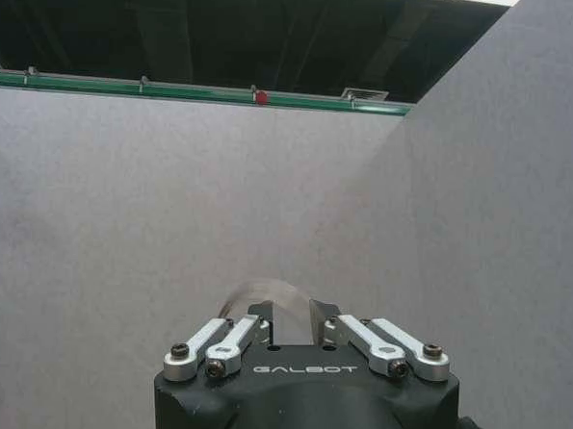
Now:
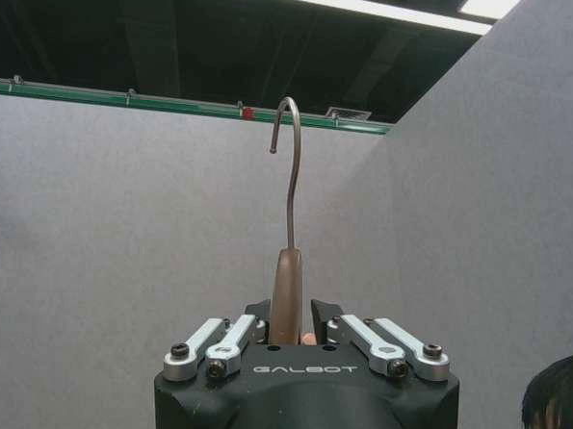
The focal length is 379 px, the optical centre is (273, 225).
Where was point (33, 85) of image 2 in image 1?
[47, 76]
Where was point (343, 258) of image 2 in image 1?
[360, 246]
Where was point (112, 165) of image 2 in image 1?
[126, 157]
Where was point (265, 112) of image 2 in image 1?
[279, 95]
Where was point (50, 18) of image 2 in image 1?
[61, 7]
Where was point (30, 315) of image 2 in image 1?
[52, 307]
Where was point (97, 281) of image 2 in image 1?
[115, 273]
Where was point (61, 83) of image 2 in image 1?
[75, 72]
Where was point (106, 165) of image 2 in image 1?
[120, 158]
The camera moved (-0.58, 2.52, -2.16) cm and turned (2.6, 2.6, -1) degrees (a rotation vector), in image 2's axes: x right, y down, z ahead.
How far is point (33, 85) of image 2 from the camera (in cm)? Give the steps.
Match in image 1: (47, 76)
Lens distortion: small
Without the rotation = (47, 76) rotated by (-2.6, -2.6, 1) degrees = (30, 88)
Parallax in x = 30 − 33 = -3 px, too small to triangulate
Estimated depth ≈ 321.1 cm
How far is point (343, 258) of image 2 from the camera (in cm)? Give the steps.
Match in image 1: (360, 246)
Lens distortion: small
Without the rotation = (360, 246) rotated by (-2.6, -2.6, 1) degrees = (342, 264)
Parallax in y = 264 − 258 = 6 px, too small to triangulate
Estimated depth ≈ 167.2 cm
